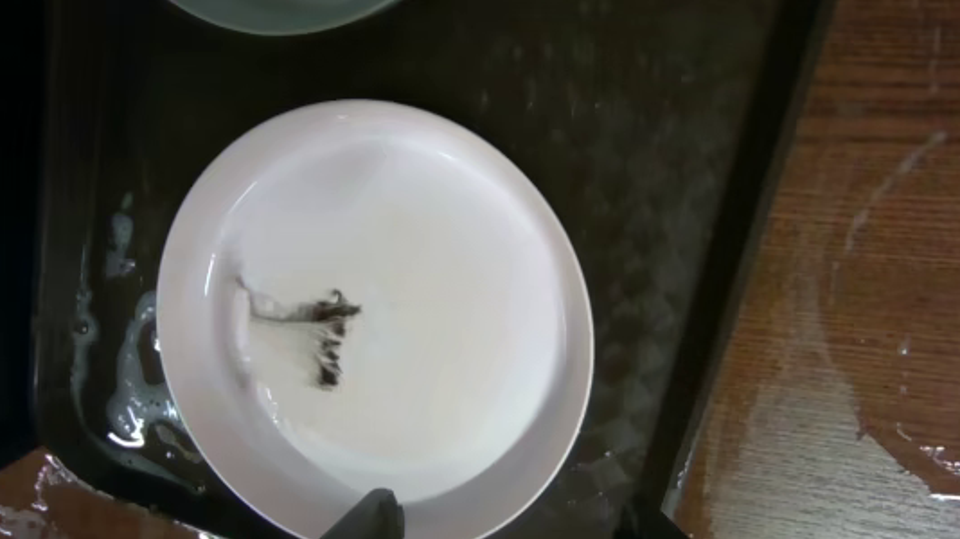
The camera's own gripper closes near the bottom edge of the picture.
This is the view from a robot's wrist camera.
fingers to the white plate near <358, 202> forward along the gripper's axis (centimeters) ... 16.9
